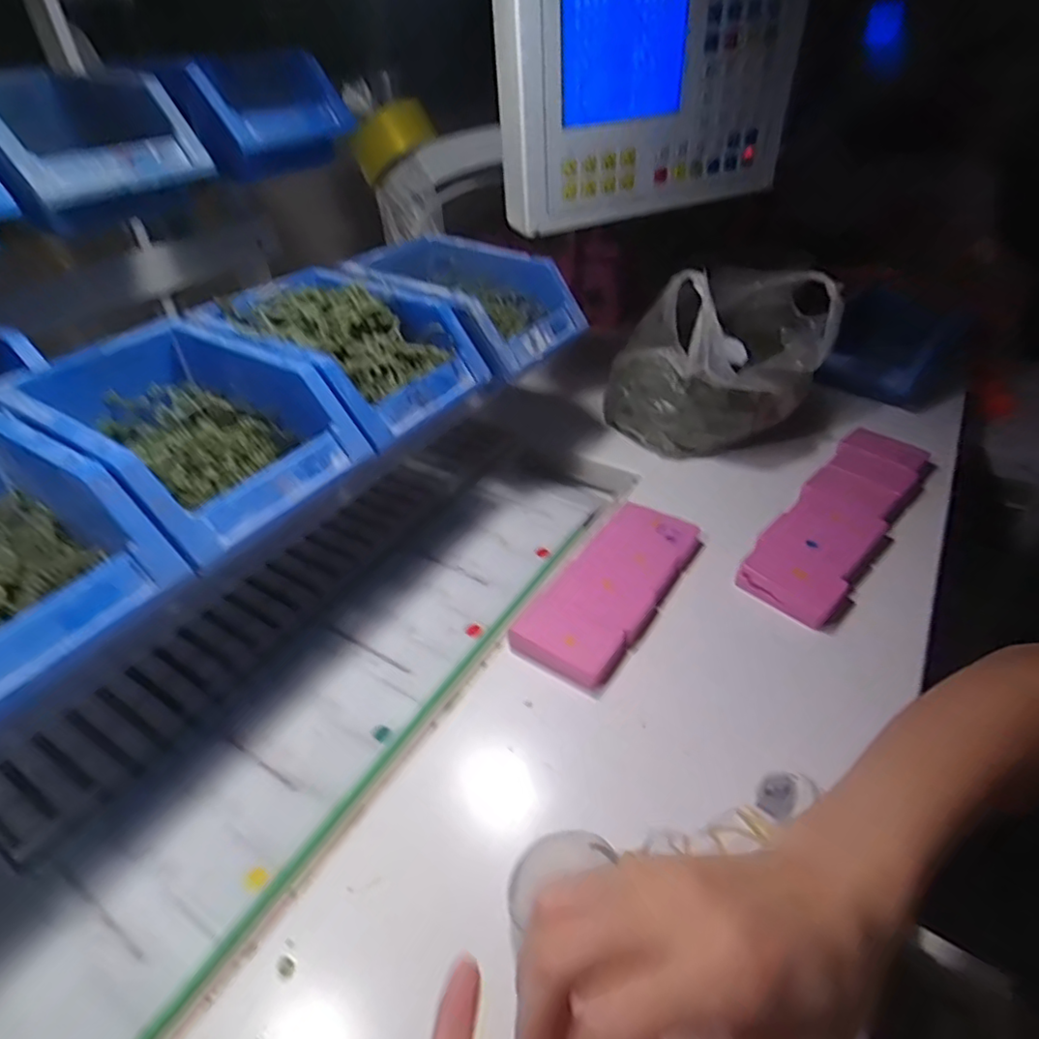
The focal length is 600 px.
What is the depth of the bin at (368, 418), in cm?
43.8
